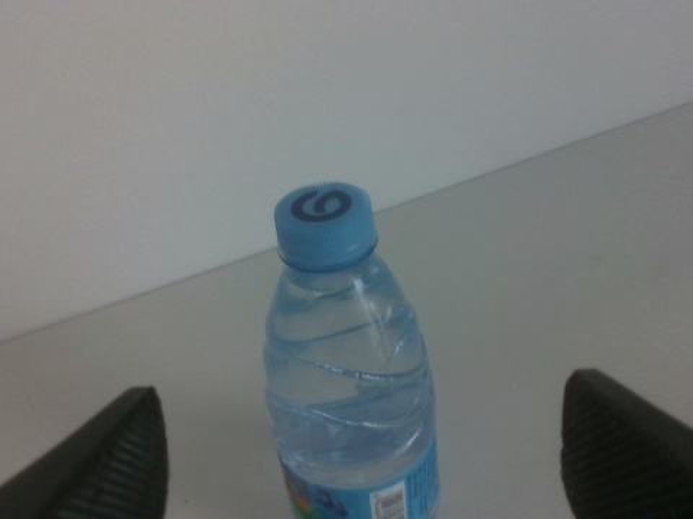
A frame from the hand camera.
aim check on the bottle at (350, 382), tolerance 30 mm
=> No.
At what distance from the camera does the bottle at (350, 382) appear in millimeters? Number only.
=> 224
